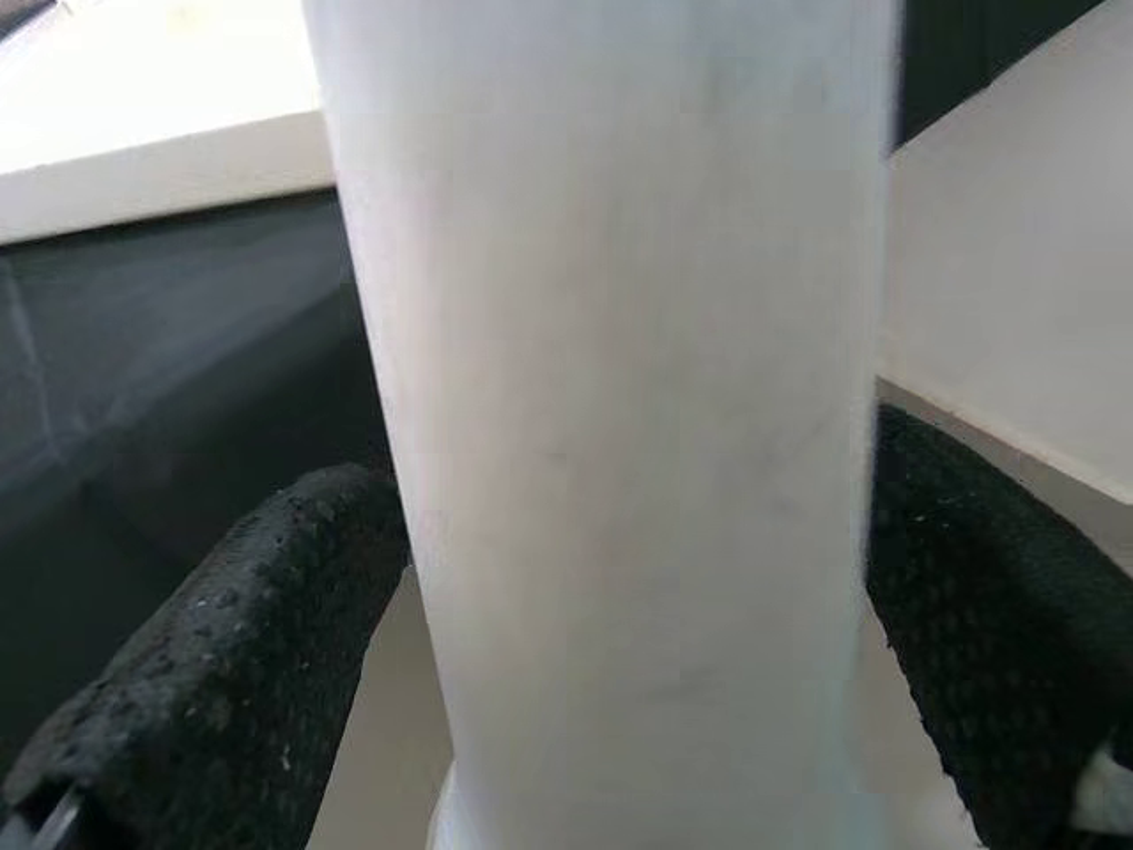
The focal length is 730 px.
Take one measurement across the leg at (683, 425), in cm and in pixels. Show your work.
Physical size ≈ 4.9 cm
Edge pixels: (388, 425), (871, 425)
Size in pixels = 871 - 388 = 483 px
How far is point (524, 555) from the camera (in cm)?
6.4
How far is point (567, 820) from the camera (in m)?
0.074
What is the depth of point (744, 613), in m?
0.065
